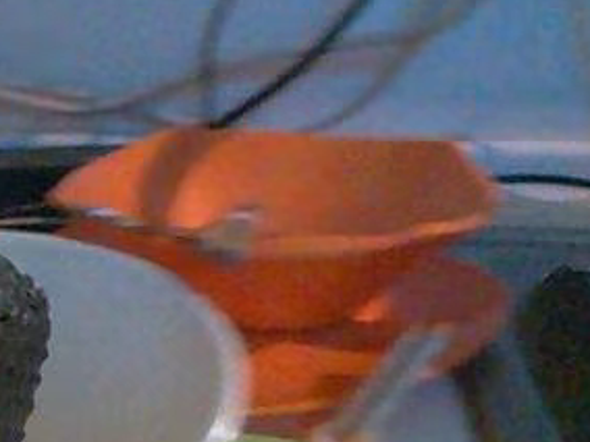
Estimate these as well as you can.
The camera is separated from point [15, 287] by 9.3 cm.
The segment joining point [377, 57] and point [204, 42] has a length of 10.4 cm.
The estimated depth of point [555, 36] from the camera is 50.2 cm.
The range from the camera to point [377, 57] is 50.9 cm.
